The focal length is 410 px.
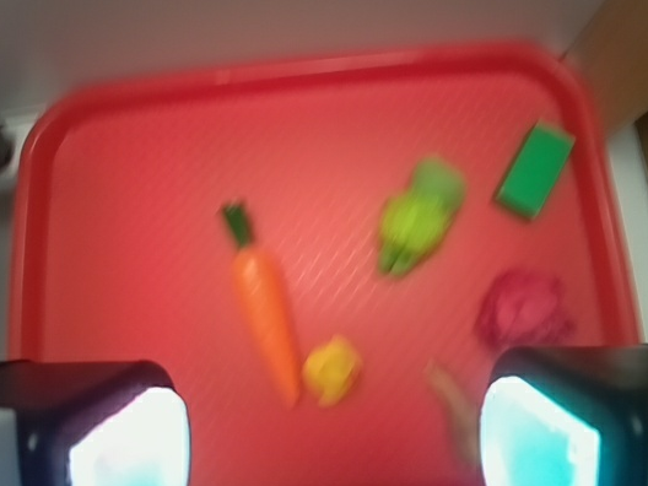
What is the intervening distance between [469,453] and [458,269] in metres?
0.114

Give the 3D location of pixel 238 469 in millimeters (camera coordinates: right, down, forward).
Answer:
(-53, 140, 245)

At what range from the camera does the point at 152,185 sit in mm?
280

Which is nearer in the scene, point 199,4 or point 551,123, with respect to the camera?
point 199,4

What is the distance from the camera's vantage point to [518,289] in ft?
0.752

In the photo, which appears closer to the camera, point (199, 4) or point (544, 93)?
point (199, 4)

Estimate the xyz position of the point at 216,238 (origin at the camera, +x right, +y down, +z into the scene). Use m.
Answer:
(-0.072, -0.003, 0.273)

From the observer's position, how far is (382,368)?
0.256 meters

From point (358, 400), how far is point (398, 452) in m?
0.039

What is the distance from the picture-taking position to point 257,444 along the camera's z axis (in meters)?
0.248

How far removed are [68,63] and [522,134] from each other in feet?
1.063

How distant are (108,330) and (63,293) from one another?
4.3 cm

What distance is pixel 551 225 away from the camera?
0.886 feet

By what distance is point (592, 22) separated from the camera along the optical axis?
25.2 cm

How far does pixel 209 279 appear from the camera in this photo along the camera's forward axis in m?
0.268

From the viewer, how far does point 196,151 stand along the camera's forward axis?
285mm

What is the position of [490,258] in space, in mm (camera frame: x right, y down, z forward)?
(110, 10, 267)

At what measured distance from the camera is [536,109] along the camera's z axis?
28.5 cm

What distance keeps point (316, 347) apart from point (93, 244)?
0.552ft

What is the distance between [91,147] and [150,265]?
0.333ft
